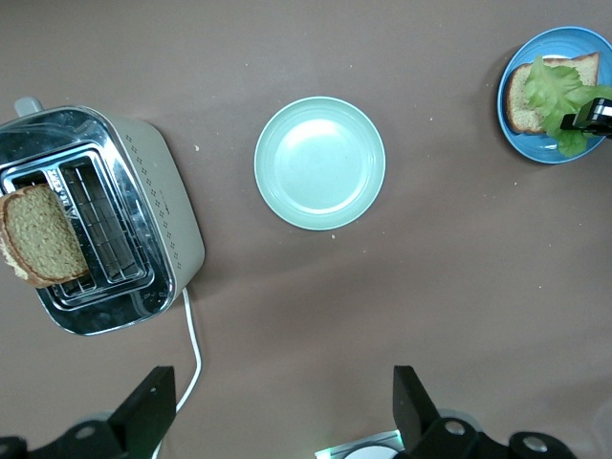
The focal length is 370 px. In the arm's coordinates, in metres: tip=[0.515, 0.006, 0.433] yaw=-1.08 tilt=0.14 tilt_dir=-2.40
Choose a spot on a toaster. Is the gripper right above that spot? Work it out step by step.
Toaster: pixel (109, 167)
Going straight down, the gripper lands at: (292, 212)
Offset right in the image ≈ -0.191 m
Offset up in the image ≈ 0.082 m
Image right, in the arm's axes = (cos(yaw), sin(yaw)) = (cos(-1.08), sin(-1.08)) = (0.471, -0.882)
Image up, in the arm's axes = (-sin(yaw), cos(yaw)) = (0.882, 0.471)
Move = offset right × image right + offset up × image up = -0.191 × (0.471, -0.882) + 0.082 × (0.882, 0.471) = (-0.018, 0.207) m
New position = tip + move = (0.515, 0.006) + (-0.018, 0.207) = (0.497, 0.213) m
Distance to move = √((-0.018)² + 0.207²) = 0.208 m
Lined up (within 0.02 m)? 0.208 ≥ 0.02, so no
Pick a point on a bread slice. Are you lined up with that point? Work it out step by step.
Bread slice: pixel (39, 243)
Going straight down, the gripper lands at: (292, 212)
Offset right in the image ≈ -0.260 m
Offset up in the image ≈ 0.008 m, ignoring height (the point only appears below the landing spot because of the viewpoint)
Image right, in the arm's axes = (cos(yaw), sin(yaw)) = (cos(-1.08), sin(-1.08)) = (0.471, -0.882)
Image up, in the arm's axes = (-sin(yaw), cos(yaw)) = (0.882, 0.471)
Move = offset right × image right + offset up × image up = -0.260 × (0.471, -0.882) + 0.008 × (0.882, 0.471) = (-0.115, 0.233) m
New position = tip + move = (0.515, 0.006) + (-0.115, 0.233) = (0.400, 0.239) m
Distance to move = √((-0.115)² + 0.233²) = 0.260 m
Lined up (within 0.02 m)? 0.260 ≥ 0.02, so no
